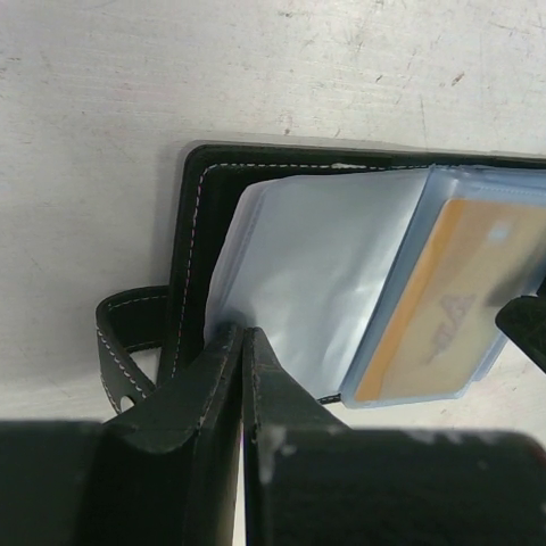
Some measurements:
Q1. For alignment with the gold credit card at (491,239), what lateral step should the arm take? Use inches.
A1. Right: 3.2in.

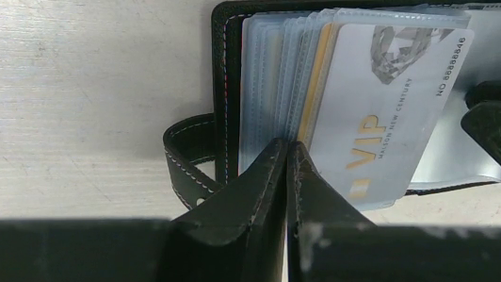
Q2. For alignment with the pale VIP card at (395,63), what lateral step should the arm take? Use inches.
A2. Right: 1.5in.

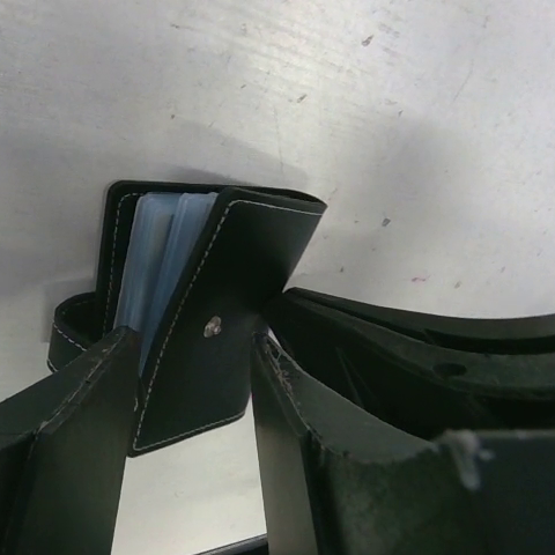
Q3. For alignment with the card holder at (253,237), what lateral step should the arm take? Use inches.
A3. Right: 0.8in.

